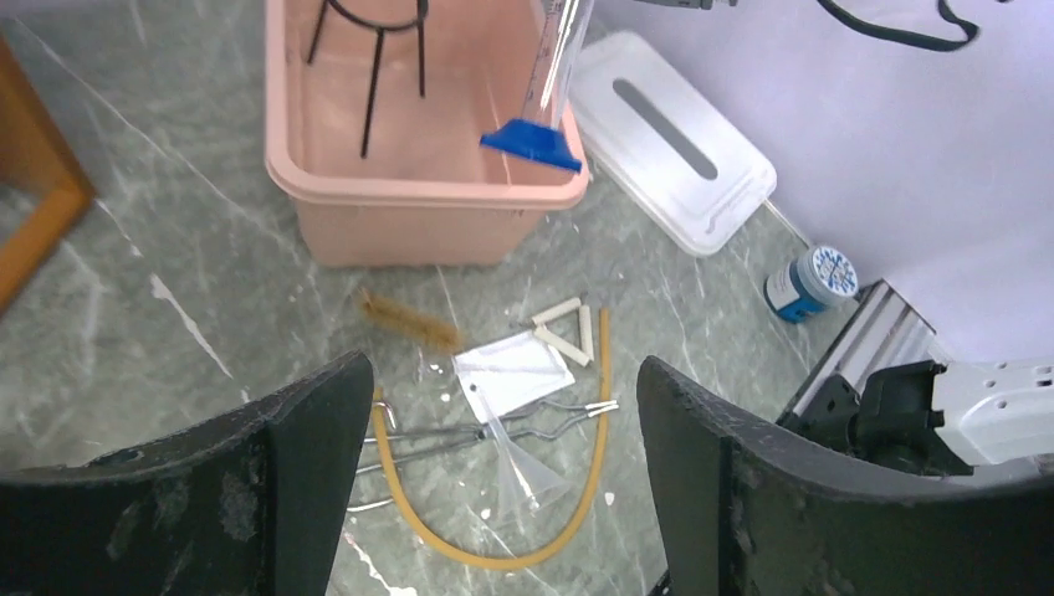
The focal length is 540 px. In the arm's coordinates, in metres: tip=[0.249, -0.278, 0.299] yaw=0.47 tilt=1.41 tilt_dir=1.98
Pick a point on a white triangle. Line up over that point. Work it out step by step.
White triangle: pixel (564, 328)
Going straight down, the gripper lands at: (388, 507)
Offset right in the picture ≈ 0.139 m
Offset up in the picture ≈ 0.164 m
Picture right, in the arm's axes = (cos(yaw), sin(yaw)) = (cos(0.47), sin(0.47)) = (0.892, 0.453)
Picture up, in the arm's axes = (-sin(yaw), cos(yaw)) = (-0.453, 0.892)
Move = offset right × picture right + offset up × picture up = 0.139 × (0.892, 0.453) + 0.164 × (-0.453, 0.892) = (0.050, 0.209) m
Goal = tip + move = (0.249, -0.278) + (0.050, 0.209) = (0.299, -0.069) m
Distance to move = √(0.050² + 0.209²) = 0.215 m
Lined up already (within 0.02 m)? 0.215 ≥ 0.02, so no
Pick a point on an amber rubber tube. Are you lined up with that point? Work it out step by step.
Amber rubber tube: pixel (600, 435)
Going straight down, the gripper lands at: (388, 507)
Offset right in the picture ≈ 0.171 m
Offset up in the picture ≈ 0.067 m
Picture right, in the arm's axes = (cos(yaw), sin(yaw)) = (cos(0.47), sin(0.47)) = (0.892, 0.453)
Picture up, in the arm's axes = (-sin(yaw), cos(yaw)) = (-0.453, 0.892)
Move = offset right × picture right + offset up × picture up = 0.171 × (0.892, 0.453) + 0.067 × (-0.453, 0.892) = (0.122, 0.137) m
Goal = tip + move = (0.249, -0.278) + (0.122, 0.137) = (0.371, -0.141) m
Distance to move = √(0.122² + 0.137²) = 0.183 m
Lined up (within 0.02 m)? 0.183 ≥ 0.02, so no
